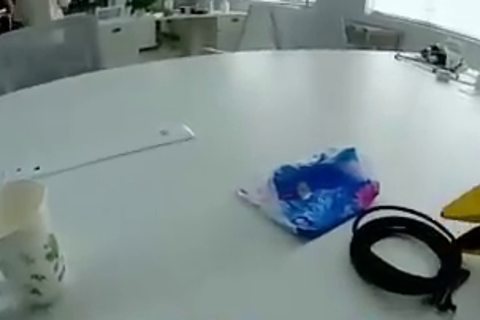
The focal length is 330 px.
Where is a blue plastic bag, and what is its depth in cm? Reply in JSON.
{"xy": [314, 192], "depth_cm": 35.1}
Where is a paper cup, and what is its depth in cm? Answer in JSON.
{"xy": [22, 247], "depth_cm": 16.5}
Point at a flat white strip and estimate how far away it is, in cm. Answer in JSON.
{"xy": [103, 157], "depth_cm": 39.8}
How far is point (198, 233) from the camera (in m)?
0.30
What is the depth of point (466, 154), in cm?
50.9
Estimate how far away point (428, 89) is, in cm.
88.1
